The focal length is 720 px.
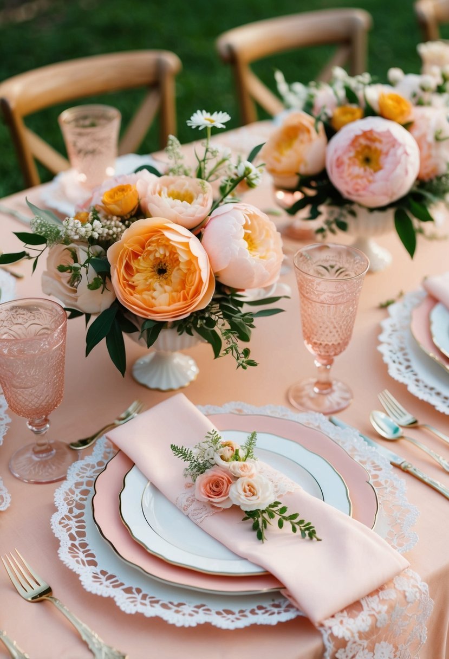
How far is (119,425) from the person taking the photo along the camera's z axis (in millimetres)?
1047

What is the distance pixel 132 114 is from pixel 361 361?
365 centimetres

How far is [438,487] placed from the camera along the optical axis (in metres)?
1.00

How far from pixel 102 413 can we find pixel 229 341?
0.87 feet

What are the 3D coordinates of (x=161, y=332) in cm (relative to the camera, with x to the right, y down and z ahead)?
(-10, 0, 114)

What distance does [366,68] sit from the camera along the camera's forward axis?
516cm

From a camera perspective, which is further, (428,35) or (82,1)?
(82,1)

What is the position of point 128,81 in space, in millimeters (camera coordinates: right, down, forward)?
(-324, -834, 2410)

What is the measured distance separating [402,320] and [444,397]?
23 centimetres

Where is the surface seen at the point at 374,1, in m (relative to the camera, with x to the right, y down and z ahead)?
(1.26, -2.75, 6.02)

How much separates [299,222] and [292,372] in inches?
21.9

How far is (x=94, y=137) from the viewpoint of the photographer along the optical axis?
5.50 feet

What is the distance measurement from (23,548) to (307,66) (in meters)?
4.76

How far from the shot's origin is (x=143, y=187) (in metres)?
1.10

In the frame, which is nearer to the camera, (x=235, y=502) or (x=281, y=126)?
(x=235, y=502)

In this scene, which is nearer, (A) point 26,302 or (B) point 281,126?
(A) point 26,302

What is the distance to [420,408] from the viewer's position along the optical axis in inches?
45.8

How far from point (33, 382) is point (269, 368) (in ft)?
1.43

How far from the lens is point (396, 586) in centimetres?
83

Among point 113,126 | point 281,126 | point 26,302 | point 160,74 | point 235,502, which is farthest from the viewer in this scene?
point 160,74

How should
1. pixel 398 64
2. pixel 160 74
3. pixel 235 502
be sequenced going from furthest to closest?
pixel 398 64
pixel 160 74
pixel 235 502

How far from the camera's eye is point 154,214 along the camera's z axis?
106 centimetres

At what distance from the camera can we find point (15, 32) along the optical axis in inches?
214
